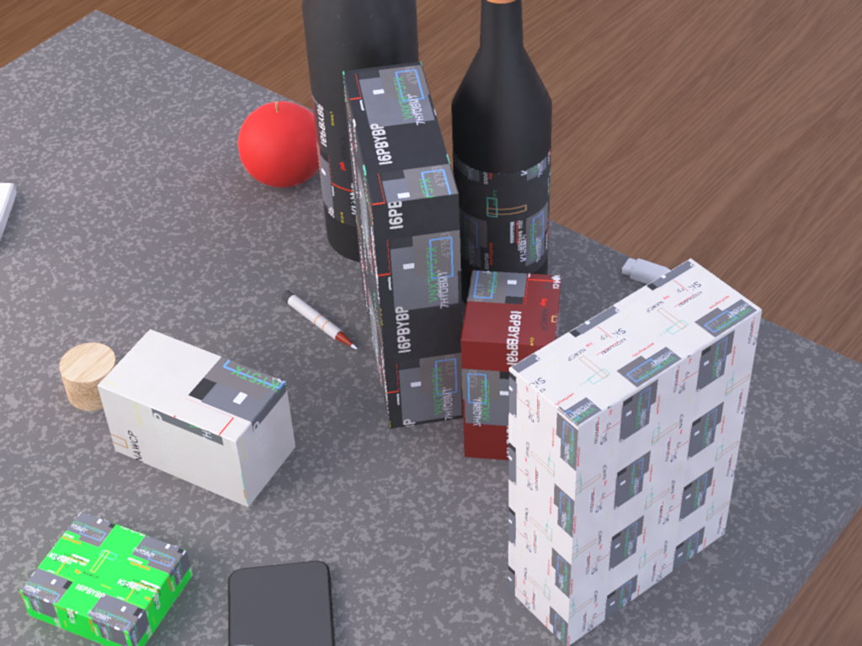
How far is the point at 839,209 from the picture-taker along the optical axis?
2.472 meters

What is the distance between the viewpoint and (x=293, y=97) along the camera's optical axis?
9.015 feet

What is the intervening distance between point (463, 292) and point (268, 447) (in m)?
0.234

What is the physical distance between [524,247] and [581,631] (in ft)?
1.057

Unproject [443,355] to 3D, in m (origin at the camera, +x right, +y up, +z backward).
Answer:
(0.009, -0.024, -1.100)

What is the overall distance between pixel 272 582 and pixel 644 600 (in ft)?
0.842

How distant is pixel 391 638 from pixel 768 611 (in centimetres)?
25.7

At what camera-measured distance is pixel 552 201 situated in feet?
8.238

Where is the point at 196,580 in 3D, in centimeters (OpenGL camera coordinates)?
(-16.5, -18.1, -105.2)

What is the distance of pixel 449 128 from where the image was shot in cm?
266.5

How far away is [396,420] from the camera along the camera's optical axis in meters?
1.141

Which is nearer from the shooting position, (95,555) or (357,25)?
(95,555)

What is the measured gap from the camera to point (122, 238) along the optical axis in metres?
1.318

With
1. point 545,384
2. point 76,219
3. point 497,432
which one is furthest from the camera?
point 76,219

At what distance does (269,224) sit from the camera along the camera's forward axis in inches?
52.16

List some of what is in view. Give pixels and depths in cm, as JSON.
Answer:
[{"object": "box", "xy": [199, 416], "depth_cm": 106.3}, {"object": "cylinder", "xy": [86, 373], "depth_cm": 115.6}]

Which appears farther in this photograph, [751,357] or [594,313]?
[594,313]

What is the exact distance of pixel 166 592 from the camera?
1024 millimetres
